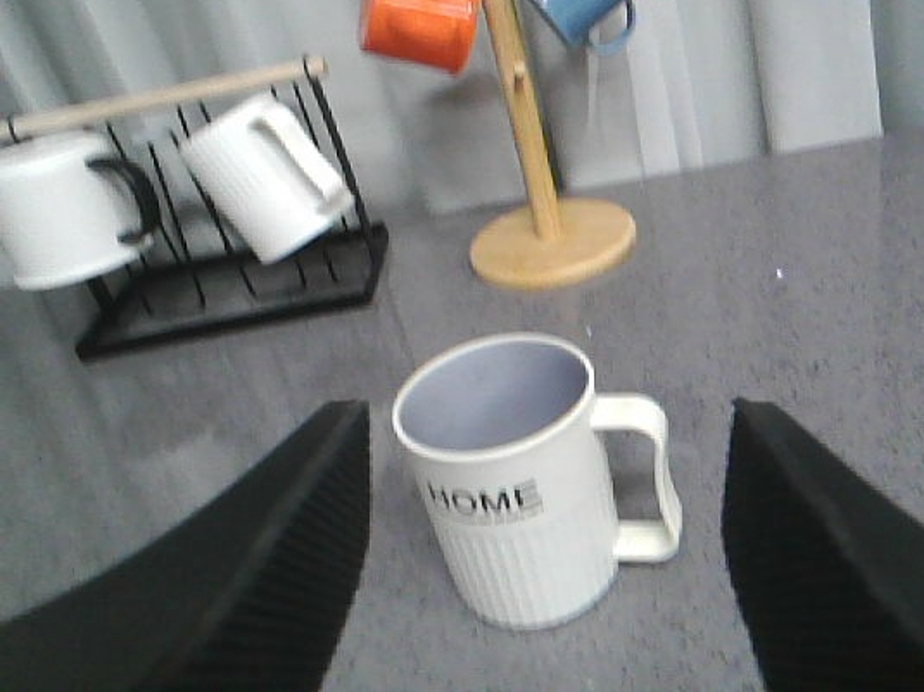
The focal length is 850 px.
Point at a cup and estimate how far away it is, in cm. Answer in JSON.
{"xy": [501, 423], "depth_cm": 39.4}
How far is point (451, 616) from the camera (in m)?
0.368
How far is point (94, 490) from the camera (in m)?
0.506
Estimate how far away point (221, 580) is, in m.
0.075
